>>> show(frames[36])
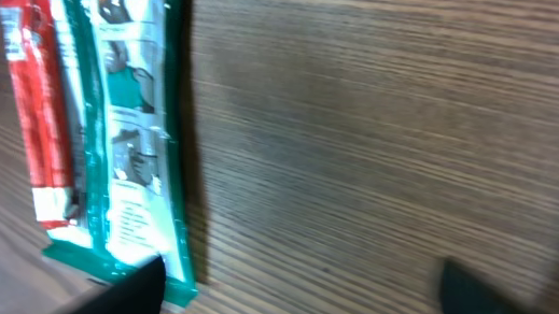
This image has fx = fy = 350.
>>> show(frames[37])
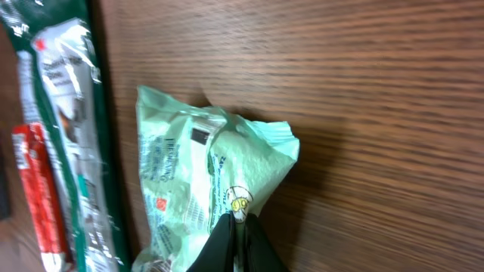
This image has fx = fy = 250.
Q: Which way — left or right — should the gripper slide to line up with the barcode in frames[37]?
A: left
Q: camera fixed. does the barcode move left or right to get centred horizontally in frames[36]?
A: right
